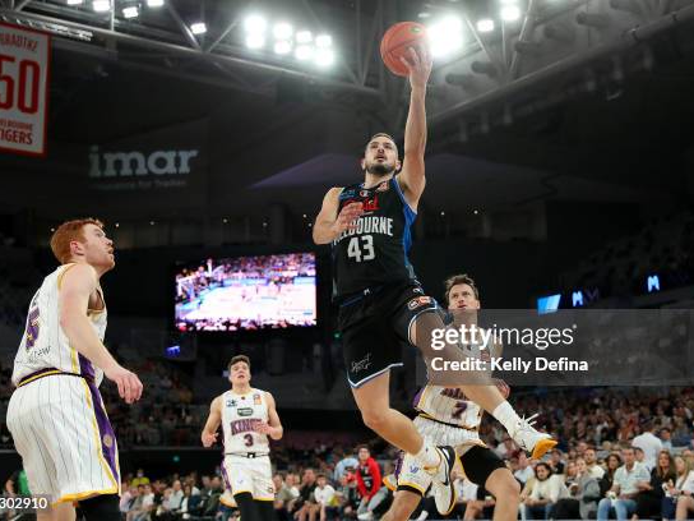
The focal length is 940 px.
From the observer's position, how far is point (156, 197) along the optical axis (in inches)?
1357

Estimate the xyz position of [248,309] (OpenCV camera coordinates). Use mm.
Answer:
(-3280, 1629, 31324)

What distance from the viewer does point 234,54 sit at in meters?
22.6

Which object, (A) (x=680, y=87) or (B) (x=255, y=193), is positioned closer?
(A) (x=680, y=87)

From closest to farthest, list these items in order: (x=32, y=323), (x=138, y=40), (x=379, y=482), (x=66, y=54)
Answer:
(x=32, y=323), (x=379, y=482), (x=138, y=40), (x=66, y=54)

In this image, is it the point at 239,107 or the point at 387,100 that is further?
the point at 239,107

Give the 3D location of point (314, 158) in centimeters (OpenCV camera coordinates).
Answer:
(-96, -299, 2787)

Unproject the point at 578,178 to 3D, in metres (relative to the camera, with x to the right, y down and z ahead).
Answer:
(7.32, -2.60, 29.85)

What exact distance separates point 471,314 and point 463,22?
1490 centimetres

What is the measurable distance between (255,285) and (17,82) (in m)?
13.5

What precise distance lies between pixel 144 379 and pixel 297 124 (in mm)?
9768

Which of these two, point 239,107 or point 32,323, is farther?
point 239,107

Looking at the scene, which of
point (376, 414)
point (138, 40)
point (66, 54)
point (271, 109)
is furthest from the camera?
point (271, 109)

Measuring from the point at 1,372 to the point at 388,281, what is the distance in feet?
80.0

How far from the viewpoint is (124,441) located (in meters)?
26.1

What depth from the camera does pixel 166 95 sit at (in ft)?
105

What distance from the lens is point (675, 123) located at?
30.0 meters

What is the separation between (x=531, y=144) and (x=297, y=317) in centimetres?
920

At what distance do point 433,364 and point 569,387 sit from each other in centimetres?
2057

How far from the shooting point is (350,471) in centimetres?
1836

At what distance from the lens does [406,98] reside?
23033 mm

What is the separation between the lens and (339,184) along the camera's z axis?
103 feet

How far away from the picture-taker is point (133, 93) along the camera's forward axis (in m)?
31.9
